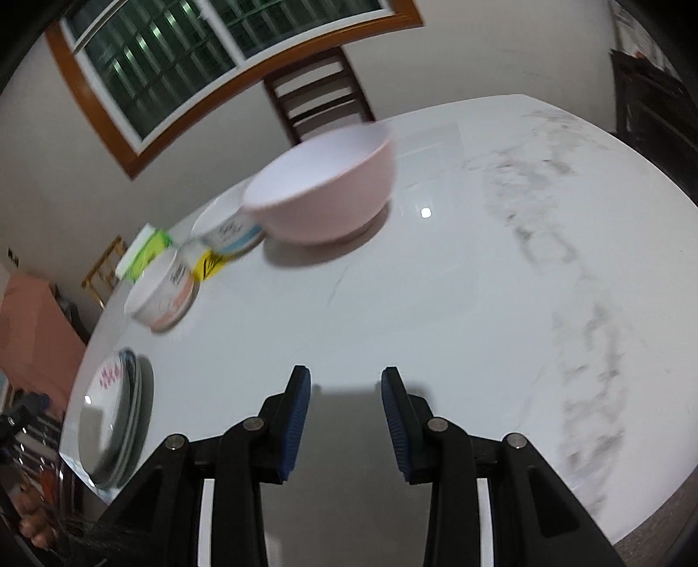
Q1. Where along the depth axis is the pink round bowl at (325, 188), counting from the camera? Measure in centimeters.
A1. 16.4 cm

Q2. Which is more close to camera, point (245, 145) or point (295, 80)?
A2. point (295, 80)

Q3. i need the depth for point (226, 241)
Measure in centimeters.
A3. 28.4 cm

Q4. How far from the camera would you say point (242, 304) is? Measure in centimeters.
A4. 25.2 cm

